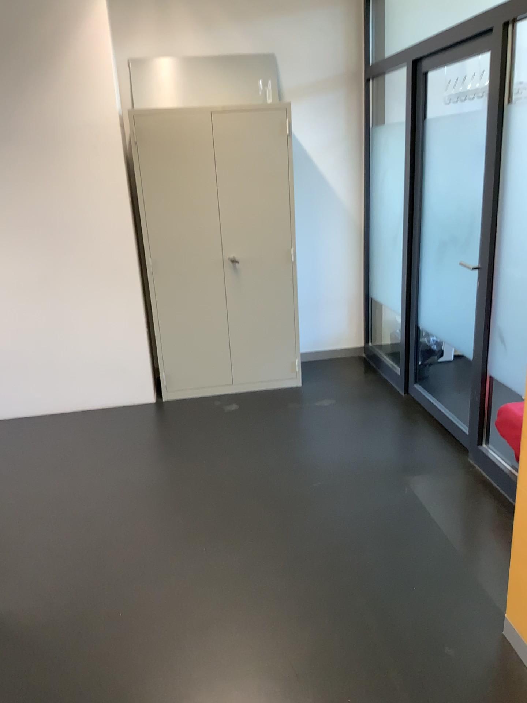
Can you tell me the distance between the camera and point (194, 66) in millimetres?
4047

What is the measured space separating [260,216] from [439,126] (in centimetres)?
145

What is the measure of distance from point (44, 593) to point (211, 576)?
0.65 meters

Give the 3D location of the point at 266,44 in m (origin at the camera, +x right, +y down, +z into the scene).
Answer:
(0.03, -2.06, 4.02)

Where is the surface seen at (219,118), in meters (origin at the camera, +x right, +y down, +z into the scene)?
(-0.26, -1.40, 3.62)

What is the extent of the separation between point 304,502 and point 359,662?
937 millimetres

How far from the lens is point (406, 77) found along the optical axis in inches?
130

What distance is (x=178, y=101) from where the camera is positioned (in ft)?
13.4

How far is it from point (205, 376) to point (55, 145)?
176 cm

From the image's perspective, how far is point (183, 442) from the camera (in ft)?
11.4

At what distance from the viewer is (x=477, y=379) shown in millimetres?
2904

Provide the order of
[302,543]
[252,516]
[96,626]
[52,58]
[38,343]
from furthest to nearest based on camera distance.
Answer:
[38,343] → [52,58] → [252,516] → [302,543] → [96,626]

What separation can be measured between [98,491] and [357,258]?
2.64 m

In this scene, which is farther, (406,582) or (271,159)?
(271,159)

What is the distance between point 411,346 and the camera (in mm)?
4059

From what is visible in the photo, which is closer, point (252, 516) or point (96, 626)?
point (96, 626)

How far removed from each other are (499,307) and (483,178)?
0.60 m

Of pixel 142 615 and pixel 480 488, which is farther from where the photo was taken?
pixel 480 488

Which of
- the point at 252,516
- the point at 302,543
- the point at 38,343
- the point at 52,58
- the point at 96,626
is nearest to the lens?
the point at 96,626

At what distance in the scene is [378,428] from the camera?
3.50 meters

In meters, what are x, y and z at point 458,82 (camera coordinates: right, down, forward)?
(1.11, -1.48, 3.32)

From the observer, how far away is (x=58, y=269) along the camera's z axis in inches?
148

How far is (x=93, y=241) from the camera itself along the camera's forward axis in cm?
374
